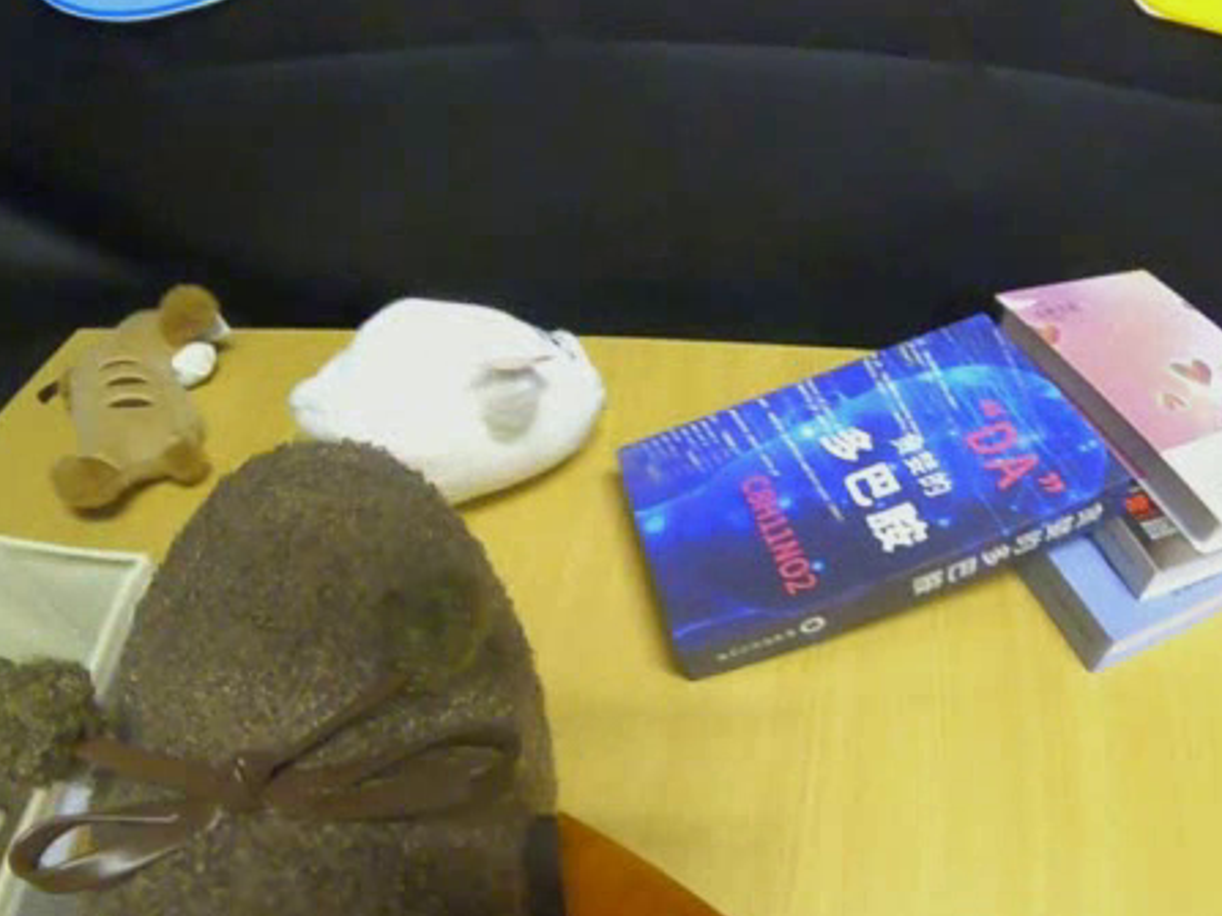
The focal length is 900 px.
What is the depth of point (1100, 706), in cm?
39.6
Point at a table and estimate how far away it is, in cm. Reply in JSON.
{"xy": [1094, 816], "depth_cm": 34.8}
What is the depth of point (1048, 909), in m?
0.317
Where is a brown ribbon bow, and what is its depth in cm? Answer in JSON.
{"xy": [233, 794], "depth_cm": 12.4}
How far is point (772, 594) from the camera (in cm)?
44.1
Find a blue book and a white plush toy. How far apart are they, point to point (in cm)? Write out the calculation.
Blue book: at (862, 501), depth: about 45.9 cm
White plush toy: at (452, 392), depth: about 52.7 cm
Offset across the image: about 23.5 cm
Depth offset = 52.7 - 45.9 = 6.8 cm
Distance = sqrt(offset across the image^2 + depth offset^2) = sqrt(23.5^2 + 6.8^2) = 24.5 cm
